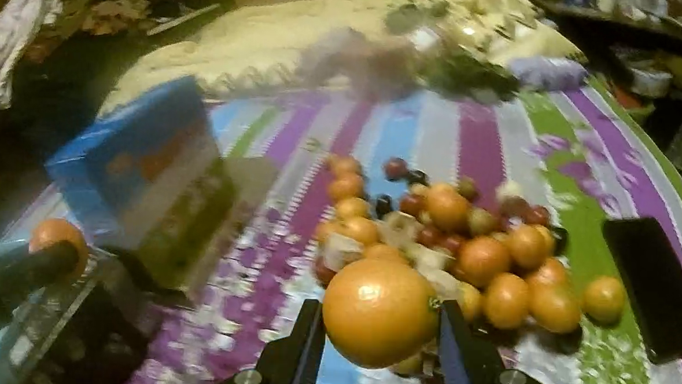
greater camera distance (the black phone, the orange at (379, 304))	the black phone
